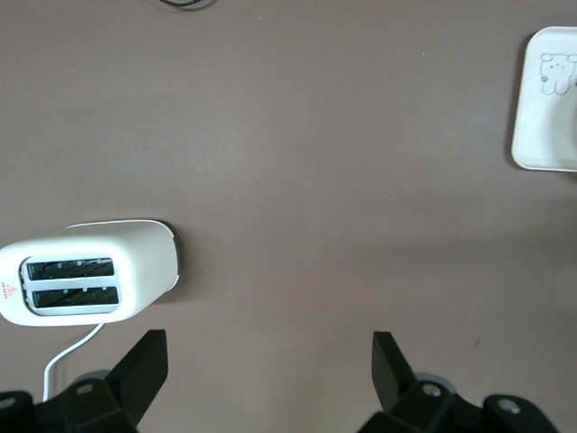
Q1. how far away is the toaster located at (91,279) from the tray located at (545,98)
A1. Approx. 0.764 m.

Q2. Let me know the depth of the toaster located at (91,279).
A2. Approx. 0.501 m.

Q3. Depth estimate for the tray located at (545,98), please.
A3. Approx. 0.568 m.

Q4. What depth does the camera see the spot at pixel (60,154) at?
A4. Approx. 0.627 m.

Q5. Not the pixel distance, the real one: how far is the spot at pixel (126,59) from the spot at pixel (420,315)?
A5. Approx. 0.687 m.

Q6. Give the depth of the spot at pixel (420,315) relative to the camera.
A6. Approx. 0.630 m.

